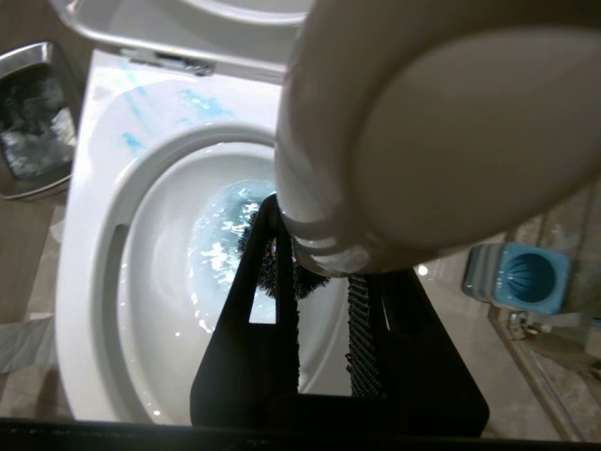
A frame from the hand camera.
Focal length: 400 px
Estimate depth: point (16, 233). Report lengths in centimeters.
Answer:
77.7 cm.
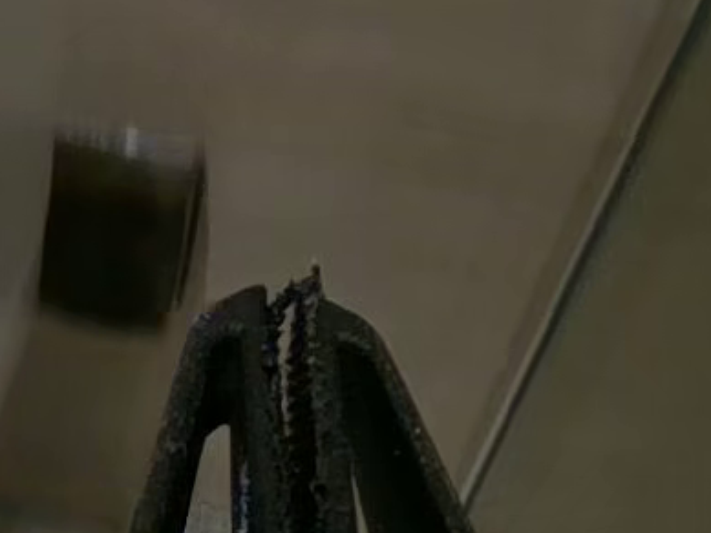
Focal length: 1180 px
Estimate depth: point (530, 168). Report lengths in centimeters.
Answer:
69.4 cm.
